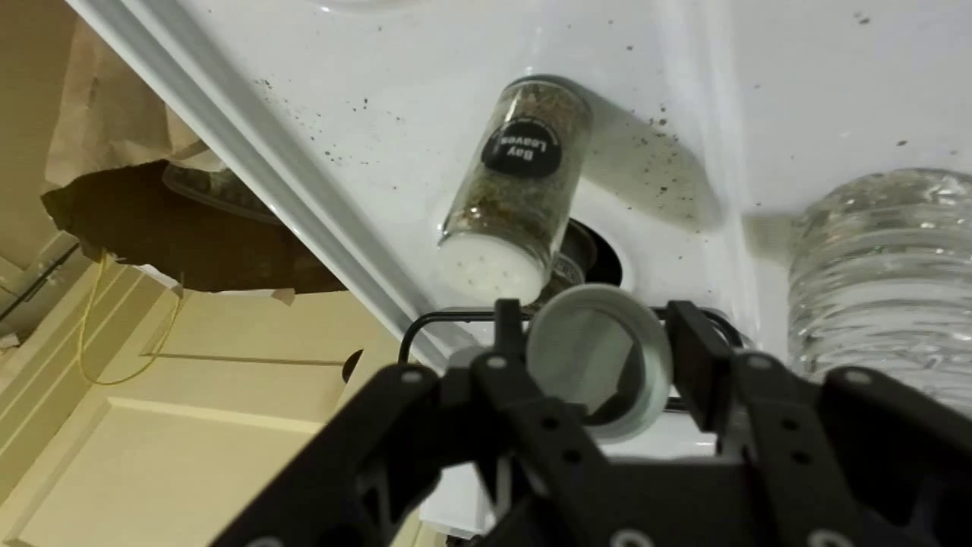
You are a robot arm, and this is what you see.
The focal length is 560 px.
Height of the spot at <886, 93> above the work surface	27 millimetres.
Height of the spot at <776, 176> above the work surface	25 millimetres.
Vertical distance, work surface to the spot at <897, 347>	96 millimetres.
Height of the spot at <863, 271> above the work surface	69 millimetres.
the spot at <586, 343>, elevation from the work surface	107 millimetres.
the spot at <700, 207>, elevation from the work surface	0 millimetres.
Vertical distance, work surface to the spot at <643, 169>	0 millimetres.
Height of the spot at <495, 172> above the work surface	62 millimetres.
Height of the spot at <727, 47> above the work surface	22 millimetres.
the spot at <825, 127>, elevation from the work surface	27 millimetres.
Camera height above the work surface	193 millimetres.
